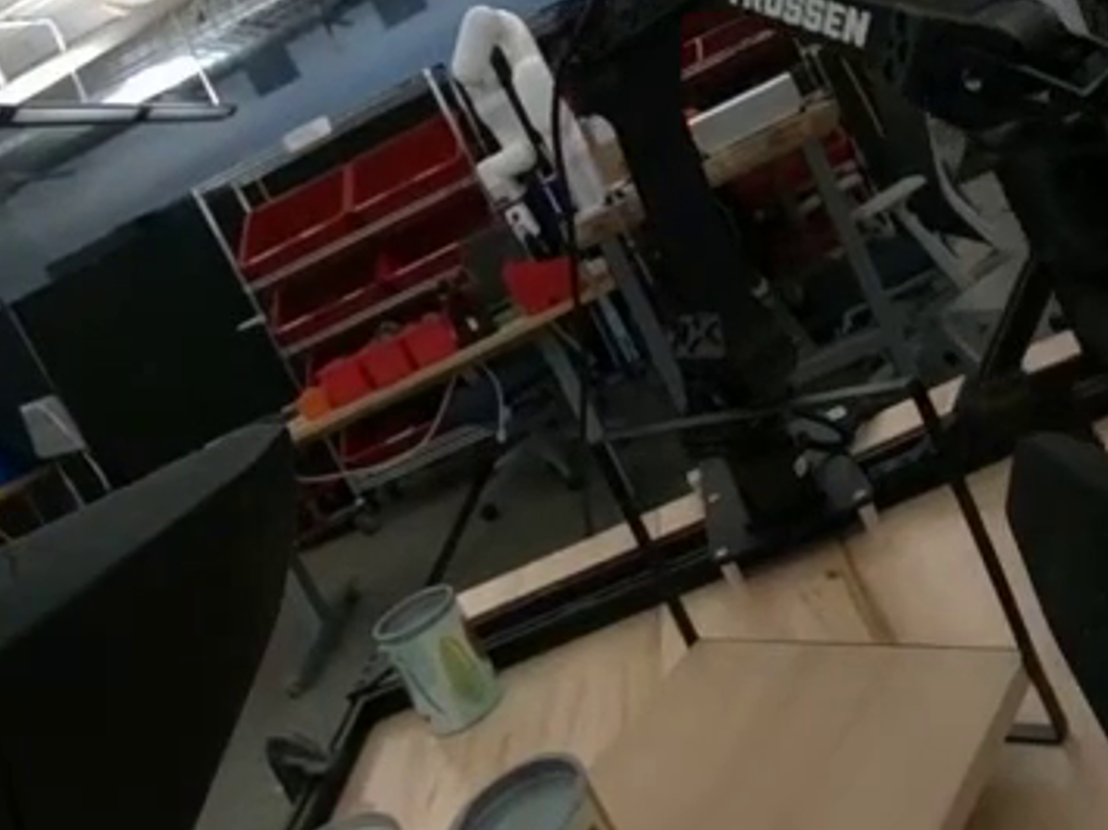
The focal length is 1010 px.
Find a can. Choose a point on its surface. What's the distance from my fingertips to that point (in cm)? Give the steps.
Where the fingertips would meet: pixel (680, 486), depth ~ 11.0 cm
Can: pixel (426, 641), depth ~ 72.6 cm
Forward = object depth - fingertip depth = 72.6 - 11.0 = 61.6 cm
Right of the fingertips ~ -12.6 cm
Down from the fingertips ~ 21.9 cm
Total distance = sqrt(forward**2 + right**2 + down**2) = sqrt(61.6**2 + (-12.6)**2 + 21.9**2) = 66.6 cm
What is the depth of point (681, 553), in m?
0.808
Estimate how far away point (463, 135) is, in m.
4.456
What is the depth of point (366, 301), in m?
4.218
